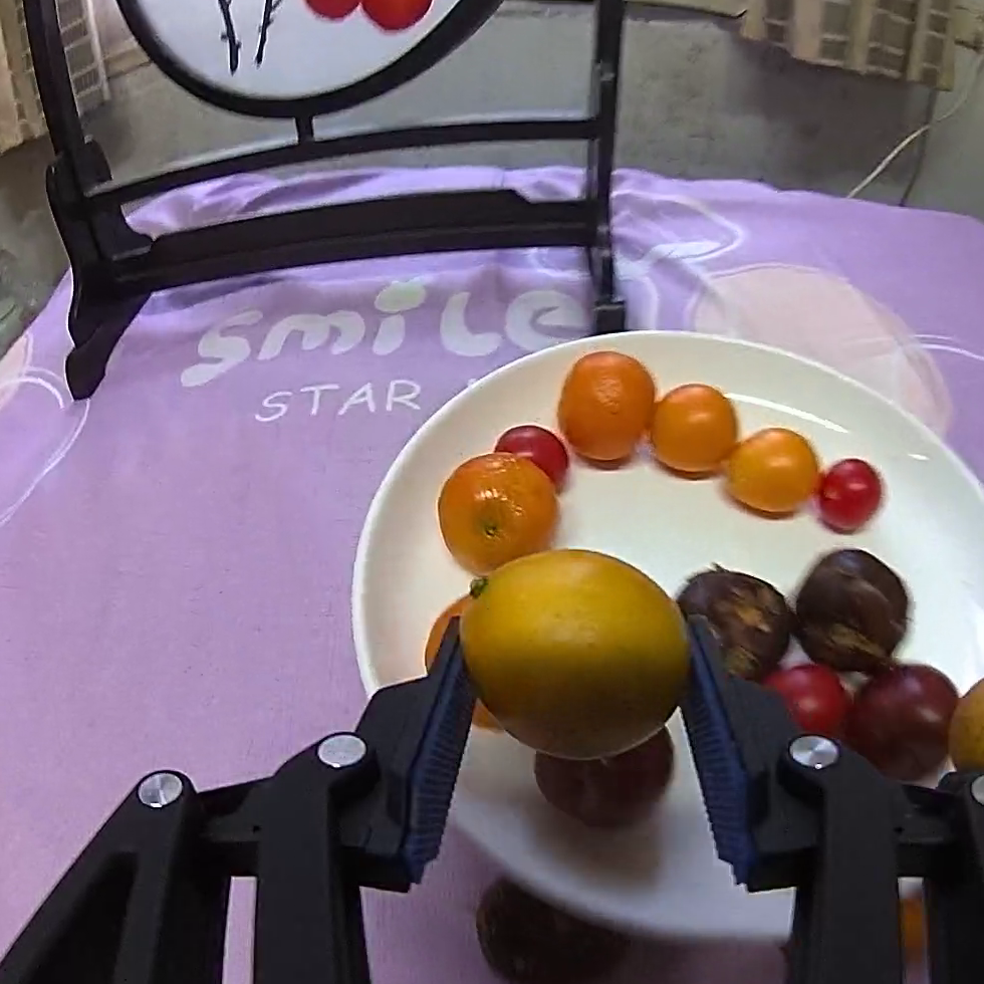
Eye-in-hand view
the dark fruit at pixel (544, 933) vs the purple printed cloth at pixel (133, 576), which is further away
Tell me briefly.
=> The purple printed cloth is the farther one.
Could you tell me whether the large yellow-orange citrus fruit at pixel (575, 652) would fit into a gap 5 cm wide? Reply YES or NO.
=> YES.
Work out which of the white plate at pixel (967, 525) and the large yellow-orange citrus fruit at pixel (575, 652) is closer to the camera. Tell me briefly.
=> Pretty sure it's the large yellow-orange citrus fruit.
